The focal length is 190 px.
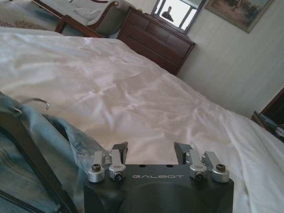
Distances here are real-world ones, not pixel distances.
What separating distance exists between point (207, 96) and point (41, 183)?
329.8 cm

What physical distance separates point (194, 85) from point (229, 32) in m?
1.012

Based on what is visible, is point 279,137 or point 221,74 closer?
point 279,137

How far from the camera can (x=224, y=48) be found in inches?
118.38

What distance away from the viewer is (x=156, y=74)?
1254 millimetres

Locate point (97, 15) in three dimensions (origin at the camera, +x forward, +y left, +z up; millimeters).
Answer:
(2777, 667, 1382)

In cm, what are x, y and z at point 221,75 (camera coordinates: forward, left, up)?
(315.4, -135.1, 52.9)

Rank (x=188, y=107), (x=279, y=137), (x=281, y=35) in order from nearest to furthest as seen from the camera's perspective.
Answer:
(x=188, y=107) → (x=279, y=137) → (x=281, y=35)

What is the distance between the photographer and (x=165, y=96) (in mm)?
1006

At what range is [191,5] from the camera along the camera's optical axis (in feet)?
9.626

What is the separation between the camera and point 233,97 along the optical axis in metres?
3.196

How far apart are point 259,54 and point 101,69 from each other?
2967mm

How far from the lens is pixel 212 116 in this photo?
1.150 metres

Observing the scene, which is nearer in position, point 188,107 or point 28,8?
point 188,107

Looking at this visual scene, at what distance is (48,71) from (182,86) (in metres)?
0.943

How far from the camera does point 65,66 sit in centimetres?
71.0

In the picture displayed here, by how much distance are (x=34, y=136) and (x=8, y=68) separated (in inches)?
11.74

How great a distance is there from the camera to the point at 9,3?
2.982m

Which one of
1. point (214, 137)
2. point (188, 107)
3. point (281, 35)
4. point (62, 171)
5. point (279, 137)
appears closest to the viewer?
point (62, 171)

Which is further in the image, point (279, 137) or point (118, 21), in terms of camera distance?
point (118, 21)

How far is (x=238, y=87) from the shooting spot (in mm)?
3125

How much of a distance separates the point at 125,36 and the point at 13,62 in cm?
259.1

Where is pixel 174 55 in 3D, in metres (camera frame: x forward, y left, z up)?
(2.829, -0.490, 0.785)
